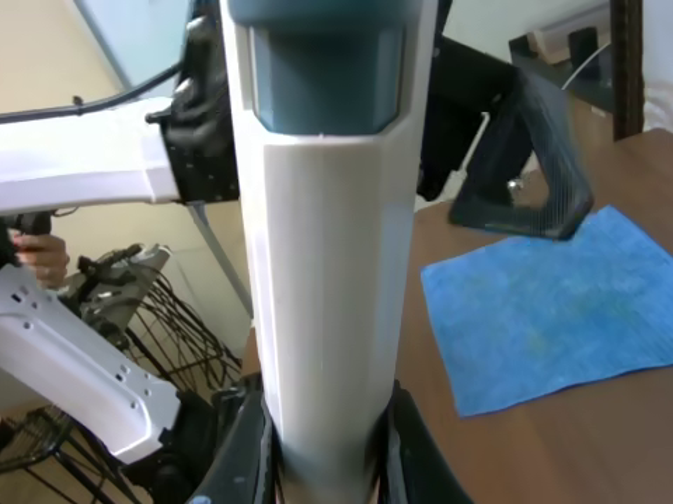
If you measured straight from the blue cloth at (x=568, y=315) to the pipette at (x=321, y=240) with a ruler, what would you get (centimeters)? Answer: 58.3
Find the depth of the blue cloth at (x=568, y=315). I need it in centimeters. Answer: 56.1
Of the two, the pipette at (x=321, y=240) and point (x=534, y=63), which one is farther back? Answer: point (x=534, y=63)
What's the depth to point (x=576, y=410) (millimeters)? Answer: 464
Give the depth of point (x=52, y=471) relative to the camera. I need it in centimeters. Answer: 109.9
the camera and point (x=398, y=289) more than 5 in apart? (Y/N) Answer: N
